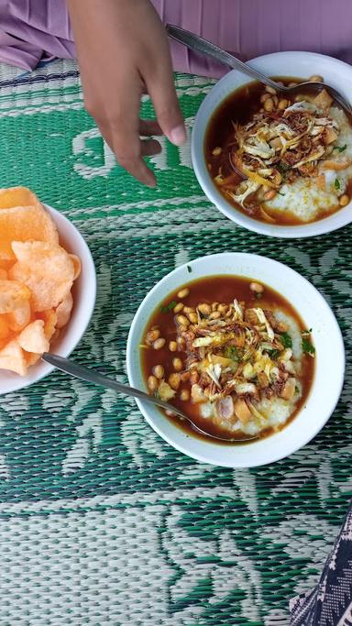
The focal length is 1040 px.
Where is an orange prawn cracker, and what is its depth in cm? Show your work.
Position in the image: (43, 272)
Endpoints: (26, 241), (60, 302)
Span in pixels = √((60 - 26)² + (302 - 241)²) = 70 px
Physical span ≈ 5.4 cm
Depth = focal length × physical span / span in pixels = 1040 × 5.4 / 70 = 80.2 cm
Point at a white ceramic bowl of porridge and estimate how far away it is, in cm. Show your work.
Position in the image: (321, 376)
Endpoints: (216, 255), (280, 456)
Span in pixels = √((280 - 216)² + (456 - 255)²) = 211 px
Physical span ≈ 16.8 cm
Depth = focal length × physical span / span in pixels = 1040 × 16.8 / 211 = 82.8 cm
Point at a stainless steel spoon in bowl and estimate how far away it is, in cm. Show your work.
Position in the image: (126, 390)
Endpoints: (43, 354), (256, 438)
Span in pixels = √((256 - 43)² + (438 - 354)²) = 229 px
Physical span ≈ 17.8 cm
Depth = focal length × physical span / span in pixels = 1040 × 17.8 / 229 = 80.8 cm
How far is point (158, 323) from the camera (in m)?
0.84
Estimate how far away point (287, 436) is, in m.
0.81
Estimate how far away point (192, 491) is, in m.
0.83
